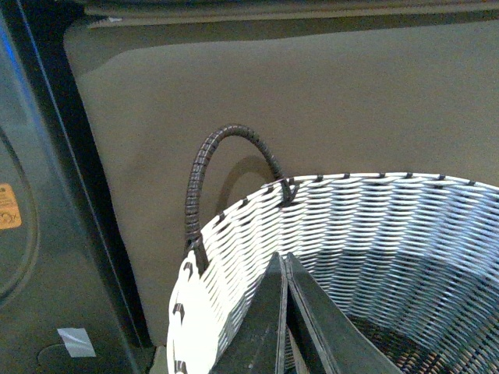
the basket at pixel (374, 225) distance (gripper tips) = 337mm
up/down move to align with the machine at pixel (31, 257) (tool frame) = 208mm down
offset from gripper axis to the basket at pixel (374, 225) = 152mm right / 169mm down
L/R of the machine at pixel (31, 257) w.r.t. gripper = Left
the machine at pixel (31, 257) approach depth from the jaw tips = 228mm
